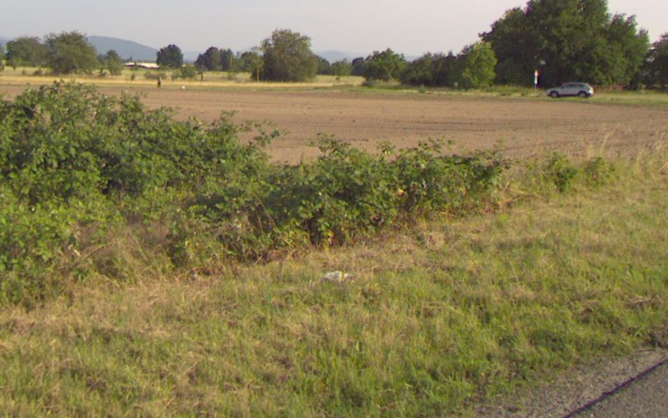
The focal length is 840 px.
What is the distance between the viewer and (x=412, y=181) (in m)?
11.2

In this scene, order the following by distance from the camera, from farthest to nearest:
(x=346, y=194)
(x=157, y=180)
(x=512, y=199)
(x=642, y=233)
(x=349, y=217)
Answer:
(x=512, y=199), (x=157, y=180), (x=346, y=194), (x=349, y=217), (x=642, y=233)

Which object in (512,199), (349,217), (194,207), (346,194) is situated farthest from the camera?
(512,199)

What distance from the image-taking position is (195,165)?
13619 millimetres

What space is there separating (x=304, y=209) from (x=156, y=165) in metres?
3.87

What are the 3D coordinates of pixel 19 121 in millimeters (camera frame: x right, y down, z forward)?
(-5292, -1342, 13588)

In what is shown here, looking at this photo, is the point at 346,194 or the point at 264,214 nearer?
the point at 264,214

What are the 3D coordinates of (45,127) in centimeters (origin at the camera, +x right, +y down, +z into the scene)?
(-444, -116, 1253)

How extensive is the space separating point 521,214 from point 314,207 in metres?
2.95

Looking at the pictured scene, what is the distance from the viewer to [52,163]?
1216 cm

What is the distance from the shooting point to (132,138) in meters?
13.1

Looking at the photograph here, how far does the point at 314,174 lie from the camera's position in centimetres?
992

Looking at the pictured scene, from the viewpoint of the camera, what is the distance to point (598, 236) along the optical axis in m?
9.00

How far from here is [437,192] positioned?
1132 cm

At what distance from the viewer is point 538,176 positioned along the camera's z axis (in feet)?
48.5

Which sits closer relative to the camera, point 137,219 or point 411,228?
point 137,219

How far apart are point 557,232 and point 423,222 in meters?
2.22

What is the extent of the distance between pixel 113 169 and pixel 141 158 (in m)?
0.52

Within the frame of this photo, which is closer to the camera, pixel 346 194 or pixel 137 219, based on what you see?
pixel 137 219

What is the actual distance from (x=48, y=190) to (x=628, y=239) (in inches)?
278

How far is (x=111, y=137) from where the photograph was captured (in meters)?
12.5

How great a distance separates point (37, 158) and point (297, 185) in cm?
411

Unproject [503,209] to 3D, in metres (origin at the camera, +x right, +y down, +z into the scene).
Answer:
(2.25, -0.05, 12.54)
